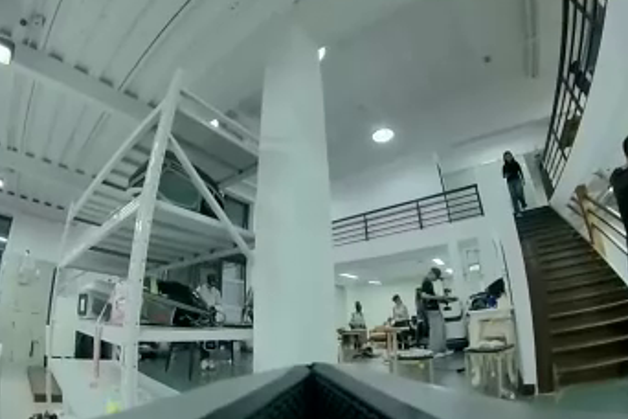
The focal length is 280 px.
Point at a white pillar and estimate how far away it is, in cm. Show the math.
Pixel: (300, 208)
Endpoints: (255, 200), (329, 197)
Size in pixels = sqrt((329 - 255)^2 + (200 - 197)^2) = 74 px
Actual size: about 30.2 cm
Depth = focal length * actual size / size in pixels = 280 * 30.2 / 74 = 114.3 cm
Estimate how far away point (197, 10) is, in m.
1.557
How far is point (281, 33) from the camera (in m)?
1.355
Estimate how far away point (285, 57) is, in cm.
126.6
